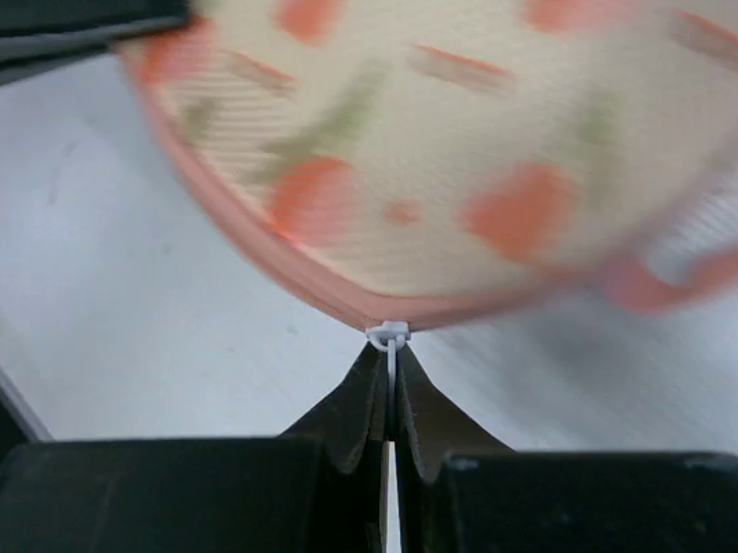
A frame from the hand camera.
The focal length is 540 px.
I'm trying to figure out if the point at 609,411 or the bag @ 453,112 is closer to the camera. Which?
A. the point at 609,411 B. the bag @ 453,112
Answer: B
From where this photo was taken, how far away is the point at 282,308?
A. 0.251 m B. 0.115 m
Answer: A
Relative to the camera, is the point at 734,210 nearer than the point at 333,415?
A. No B. Yes
Answer: A
How far off is the point at 643,113 from whoever took this picture?
A. 0.115 m B. 0.061 m C. 0.032 m
Answer: A
For the log: distance between the bag @ 453,112 and the point at 282,308?
A. 0.469 m B. 0.149 m C. 0.084 m D. 0.264 m
Answer: B
depth from camera for the point at 182,421
A. 0.537 m B. 0.280 m
Answer: B
